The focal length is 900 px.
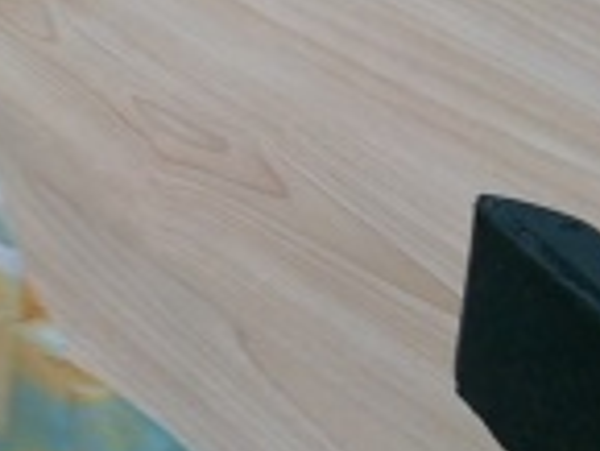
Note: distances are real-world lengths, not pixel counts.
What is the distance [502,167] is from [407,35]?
0.206 feet

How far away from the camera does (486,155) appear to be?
1.026 feet

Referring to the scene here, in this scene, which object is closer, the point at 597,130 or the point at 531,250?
the point at 531,250

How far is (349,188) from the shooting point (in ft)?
0.961

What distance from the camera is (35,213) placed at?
26.2cm

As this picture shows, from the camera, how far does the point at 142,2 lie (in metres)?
0.320

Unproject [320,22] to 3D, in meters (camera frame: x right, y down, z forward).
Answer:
(0.006, -0.074, 0.332)

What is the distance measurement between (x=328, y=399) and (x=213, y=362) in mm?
33

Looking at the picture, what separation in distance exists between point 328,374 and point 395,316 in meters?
0.029

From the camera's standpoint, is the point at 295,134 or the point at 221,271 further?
the point at 295,134

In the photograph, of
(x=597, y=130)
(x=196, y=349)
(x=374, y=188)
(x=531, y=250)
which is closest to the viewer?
(x=531, y=250)

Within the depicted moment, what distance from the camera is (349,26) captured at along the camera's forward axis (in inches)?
13.14

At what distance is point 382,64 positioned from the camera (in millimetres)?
327

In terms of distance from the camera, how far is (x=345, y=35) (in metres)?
0.331

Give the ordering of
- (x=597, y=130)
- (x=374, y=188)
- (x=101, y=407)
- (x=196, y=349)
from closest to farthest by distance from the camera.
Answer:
(x=101, y=407)
(x=196, y=349)
(x=374, y=188)
(x=597, y=130)

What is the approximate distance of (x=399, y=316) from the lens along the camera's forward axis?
0.271 meters

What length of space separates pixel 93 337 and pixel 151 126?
7.8 centimetres

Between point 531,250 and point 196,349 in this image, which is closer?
point 531,250

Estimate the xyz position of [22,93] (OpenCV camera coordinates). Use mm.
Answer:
(-91, -44, 285)

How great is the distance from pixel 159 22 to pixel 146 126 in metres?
0.048

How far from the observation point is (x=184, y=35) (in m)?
0.314

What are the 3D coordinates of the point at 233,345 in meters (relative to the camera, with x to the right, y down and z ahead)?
(-0.019, 0.034, 0.253)

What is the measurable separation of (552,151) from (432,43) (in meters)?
0.058
